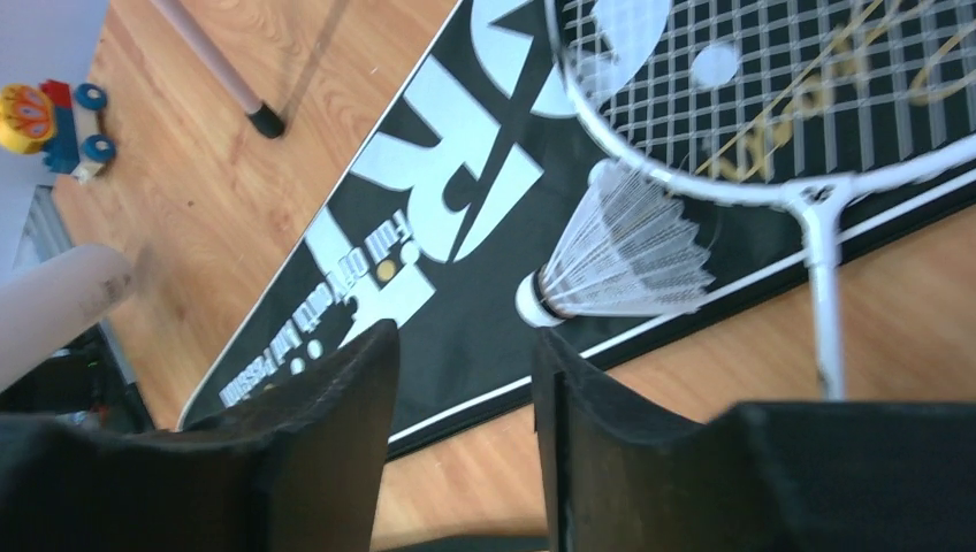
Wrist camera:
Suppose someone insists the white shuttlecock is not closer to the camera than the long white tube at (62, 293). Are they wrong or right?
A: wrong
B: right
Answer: A
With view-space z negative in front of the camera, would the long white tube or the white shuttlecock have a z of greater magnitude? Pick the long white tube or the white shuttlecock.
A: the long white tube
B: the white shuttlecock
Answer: A
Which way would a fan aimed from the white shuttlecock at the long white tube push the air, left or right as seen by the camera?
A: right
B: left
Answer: B
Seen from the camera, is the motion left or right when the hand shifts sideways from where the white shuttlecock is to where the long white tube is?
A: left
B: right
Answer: A
